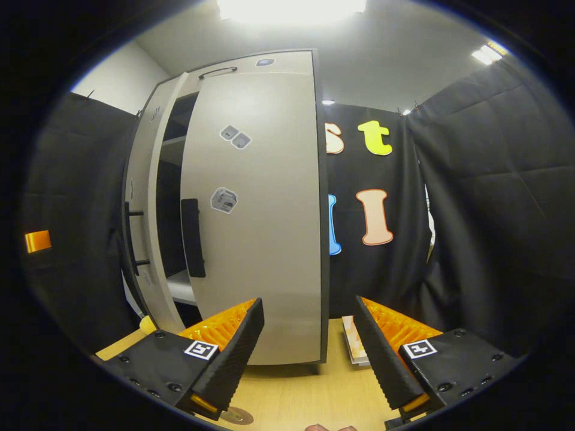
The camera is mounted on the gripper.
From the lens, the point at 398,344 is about 2.6 inches away.
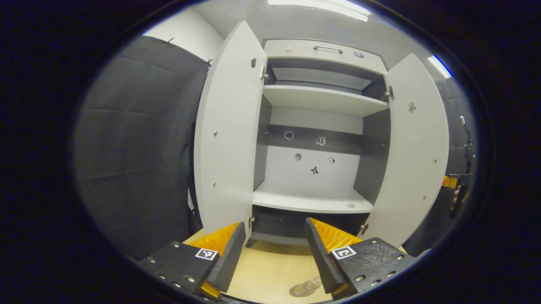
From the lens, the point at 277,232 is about 21.3 inches away.
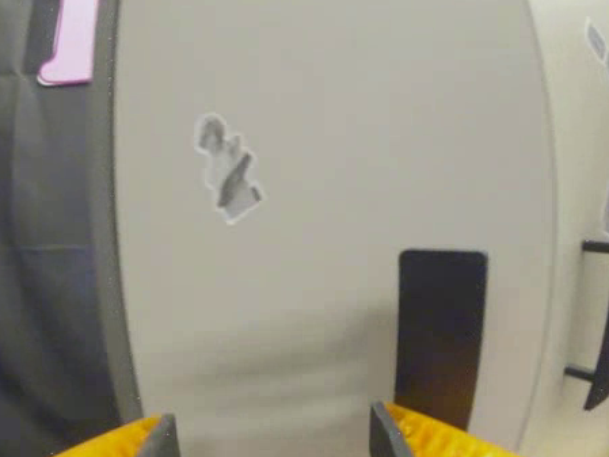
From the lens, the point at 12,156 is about 28.4 inches away.
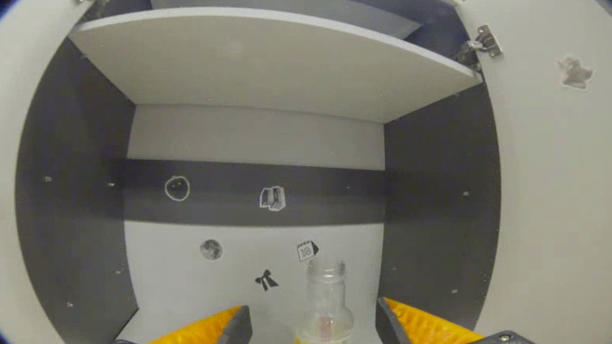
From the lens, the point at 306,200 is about 18.1 inches away.
